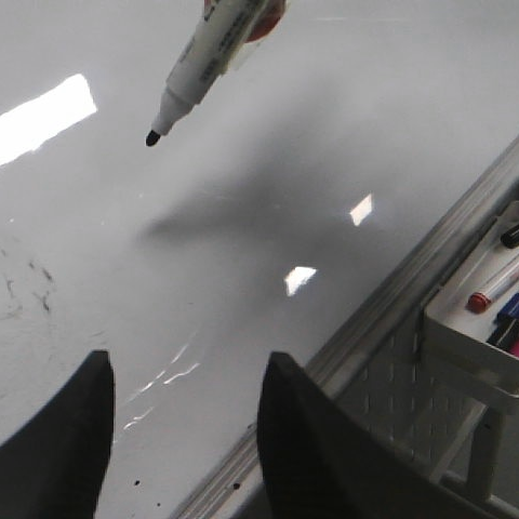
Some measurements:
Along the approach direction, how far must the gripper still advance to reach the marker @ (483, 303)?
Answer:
About 0.313 meters.
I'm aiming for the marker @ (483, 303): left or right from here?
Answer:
Right.
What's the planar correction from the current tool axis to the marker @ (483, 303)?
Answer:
Right 0.259 meters; down 0.143 meters.
